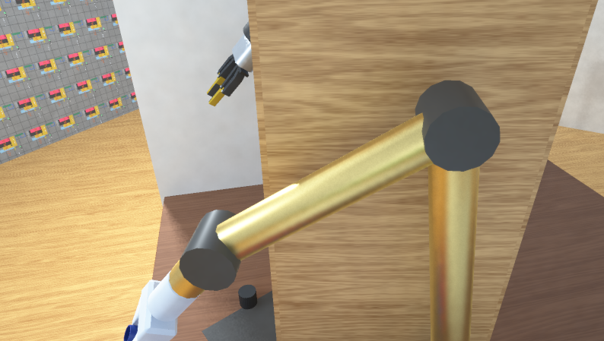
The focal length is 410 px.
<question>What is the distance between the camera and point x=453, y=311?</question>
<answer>17.2 in</answer>
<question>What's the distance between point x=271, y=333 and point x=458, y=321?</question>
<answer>16.0 in</answer>
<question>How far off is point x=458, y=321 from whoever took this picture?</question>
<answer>17.5 in</answer>
